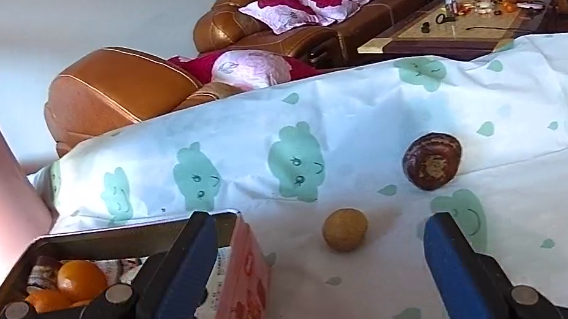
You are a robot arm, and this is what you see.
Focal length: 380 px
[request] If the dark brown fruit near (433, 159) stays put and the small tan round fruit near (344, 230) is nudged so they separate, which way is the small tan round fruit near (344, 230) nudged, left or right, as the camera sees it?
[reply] Left.
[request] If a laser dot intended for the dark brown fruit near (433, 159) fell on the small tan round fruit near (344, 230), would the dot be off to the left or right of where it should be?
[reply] Left.
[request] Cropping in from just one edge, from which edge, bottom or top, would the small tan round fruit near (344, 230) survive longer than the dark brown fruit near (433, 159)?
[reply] Top.
